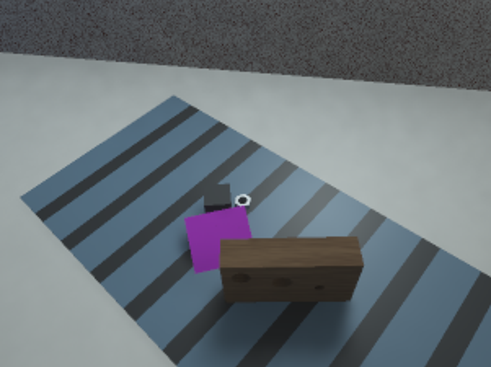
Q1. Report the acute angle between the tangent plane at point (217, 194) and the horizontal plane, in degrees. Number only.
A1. 0

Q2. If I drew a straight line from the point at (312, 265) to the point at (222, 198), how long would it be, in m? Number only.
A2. 0.13

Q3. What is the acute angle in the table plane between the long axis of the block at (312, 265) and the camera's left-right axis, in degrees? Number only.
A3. 1

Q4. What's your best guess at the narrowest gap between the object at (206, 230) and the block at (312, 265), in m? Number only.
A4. 0.01

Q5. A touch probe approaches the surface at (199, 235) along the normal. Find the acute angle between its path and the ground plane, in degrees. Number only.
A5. 67

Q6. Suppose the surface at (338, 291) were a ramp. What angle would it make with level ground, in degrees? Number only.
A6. 90

